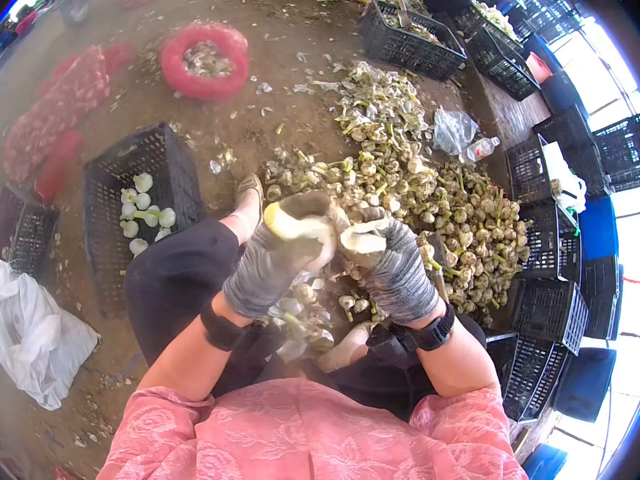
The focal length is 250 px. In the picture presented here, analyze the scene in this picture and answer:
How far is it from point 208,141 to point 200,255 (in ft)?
1.696

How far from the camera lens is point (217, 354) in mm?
246

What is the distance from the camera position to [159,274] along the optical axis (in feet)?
0.832

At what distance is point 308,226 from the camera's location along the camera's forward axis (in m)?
0.221

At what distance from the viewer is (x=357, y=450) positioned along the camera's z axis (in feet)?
0.601

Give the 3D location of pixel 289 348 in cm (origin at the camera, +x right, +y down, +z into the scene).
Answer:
(-7.9, 29.5, 62.0)

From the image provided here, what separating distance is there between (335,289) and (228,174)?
455 mm

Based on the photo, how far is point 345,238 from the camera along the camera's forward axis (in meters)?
0.212

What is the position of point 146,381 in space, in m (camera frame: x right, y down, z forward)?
(-0.213, 0.176, 0.211)

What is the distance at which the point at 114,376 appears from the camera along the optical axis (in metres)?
0.488

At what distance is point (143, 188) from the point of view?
22.05 inches

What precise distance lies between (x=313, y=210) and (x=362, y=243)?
2.22 inches

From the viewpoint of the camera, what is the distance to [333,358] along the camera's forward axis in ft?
1.916

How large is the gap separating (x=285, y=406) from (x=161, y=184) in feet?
2.289

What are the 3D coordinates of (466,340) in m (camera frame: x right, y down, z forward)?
(0.176, 0.114, 0.236)

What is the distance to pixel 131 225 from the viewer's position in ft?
1.769
